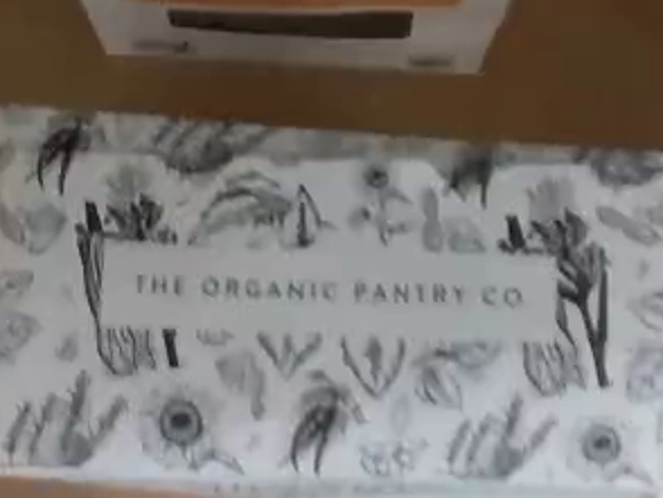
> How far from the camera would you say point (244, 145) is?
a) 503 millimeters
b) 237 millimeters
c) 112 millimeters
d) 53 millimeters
b
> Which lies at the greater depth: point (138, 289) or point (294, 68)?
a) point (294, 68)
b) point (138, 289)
a
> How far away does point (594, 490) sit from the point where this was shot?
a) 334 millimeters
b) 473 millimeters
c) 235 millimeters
c
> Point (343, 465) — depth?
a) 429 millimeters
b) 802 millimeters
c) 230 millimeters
c
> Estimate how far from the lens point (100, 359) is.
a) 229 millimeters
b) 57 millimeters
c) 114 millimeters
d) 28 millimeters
a
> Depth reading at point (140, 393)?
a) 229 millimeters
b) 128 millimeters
a
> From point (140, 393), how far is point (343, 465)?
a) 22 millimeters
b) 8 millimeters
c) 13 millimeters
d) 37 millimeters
d
